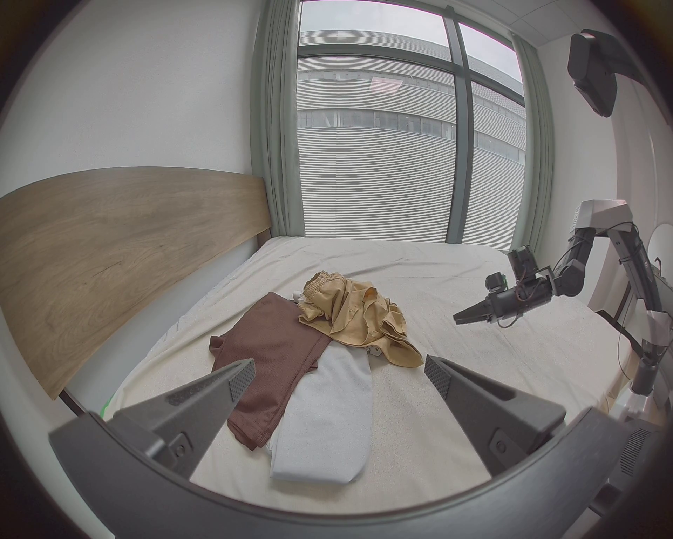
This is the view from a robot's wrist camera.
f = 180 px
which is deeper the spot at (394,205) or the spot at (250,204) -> the spot at (394,205)
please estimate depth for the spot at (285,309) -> Estimated at 0.478 m.
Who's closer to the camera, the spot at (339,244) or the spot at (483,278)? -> The spot at (483,278) is nearer.
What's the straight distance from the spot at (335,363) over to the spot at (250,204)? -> Estimated: 1.060 m.
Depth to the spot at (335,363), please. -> Roughly 0.362 m.
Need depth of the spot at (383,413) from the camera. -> It's about 0.275 m away.
